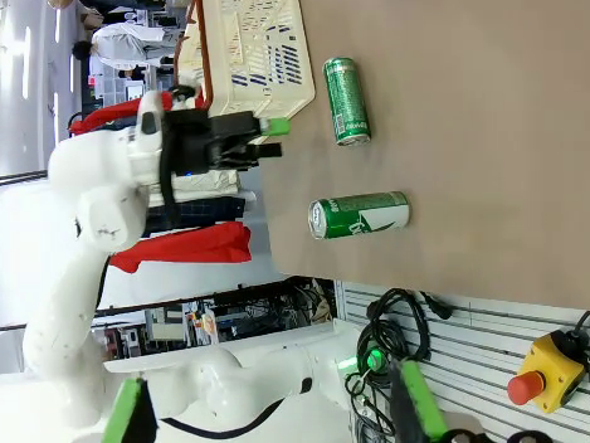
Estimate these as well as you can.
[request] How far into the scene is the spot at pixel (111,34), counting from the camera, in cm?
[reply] 416.8 centimetres.
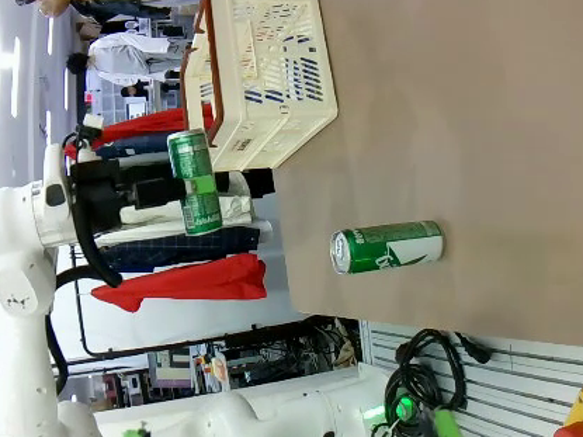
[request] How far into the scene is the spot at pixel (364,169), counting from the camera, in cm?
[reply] 78.0 centimetres.
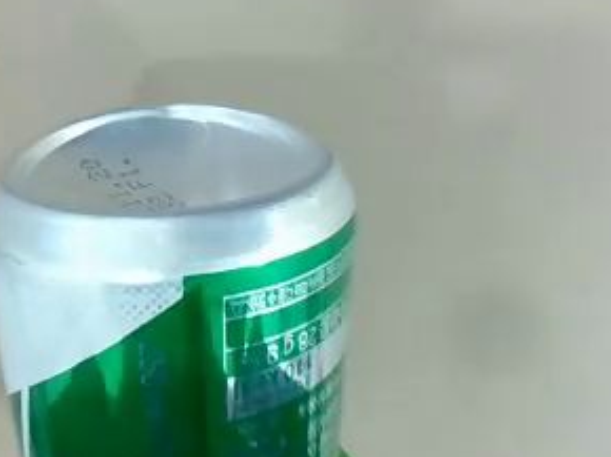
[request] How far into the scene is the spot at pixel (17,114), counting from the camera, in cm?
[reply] 17.1 centimetres.
